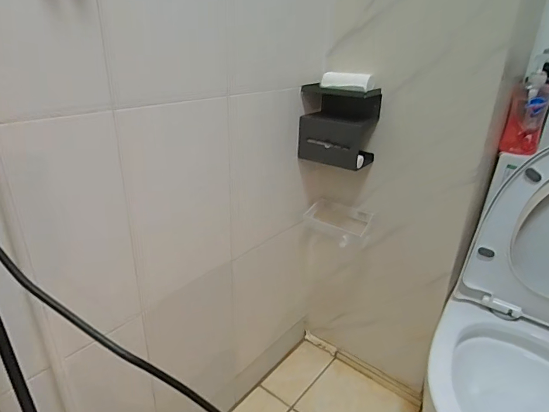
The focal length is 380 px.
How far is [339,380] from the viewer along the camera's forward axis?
1286mm

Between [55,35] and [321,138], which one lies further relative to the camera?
[321,138]

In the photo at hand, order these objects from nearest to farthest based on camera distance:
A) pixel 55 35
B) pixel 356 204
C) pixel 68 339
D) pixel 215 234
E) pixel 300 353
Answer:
pixel 55 35
pixel 68 339
pixel 215 234
pixel 356 204
pixel 300 353

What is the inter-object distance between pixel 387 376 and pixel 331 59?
3.299 feet

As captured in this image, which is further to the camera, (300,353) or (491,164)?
(300,353)

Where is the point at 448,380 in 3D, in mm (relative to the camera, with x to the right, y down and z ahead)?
(348, 348, 752)

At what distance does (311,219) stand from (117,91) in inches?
27.04

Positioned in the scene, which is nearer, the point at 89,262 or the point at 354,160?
the point at 89,262

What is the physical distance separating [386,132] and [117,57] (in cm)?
68.2

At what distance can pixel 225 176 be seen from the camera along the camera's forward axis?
860mm

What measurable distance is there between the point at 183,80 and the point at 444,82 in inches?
23.01

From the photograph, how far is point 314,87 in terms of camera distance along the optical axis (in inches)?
40.47

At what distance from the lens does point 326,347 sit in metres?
1.369

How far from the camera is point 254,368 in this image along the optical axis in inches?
48.56

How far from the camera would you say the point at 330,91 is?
1.017 metres

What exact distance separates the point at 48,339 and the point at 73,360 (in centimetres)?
6.6

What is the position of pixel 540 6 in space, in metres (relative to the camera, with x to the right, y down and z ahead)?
(0.628, -0.470, 0.880)

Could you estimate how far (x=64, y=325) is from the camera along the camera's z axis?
61.6 centimetres

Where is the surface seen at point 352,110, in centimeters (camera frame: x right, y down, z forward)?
(21.1, -25.7, 101.8)

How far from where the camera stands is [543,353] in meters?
0.865

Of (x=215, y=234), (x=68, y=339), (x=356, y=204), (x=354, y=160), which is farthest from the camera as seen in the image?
(x=356, y=204)

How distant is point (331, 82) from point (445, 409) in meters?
0.789

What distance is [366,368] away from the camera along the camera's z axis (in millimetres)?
1287
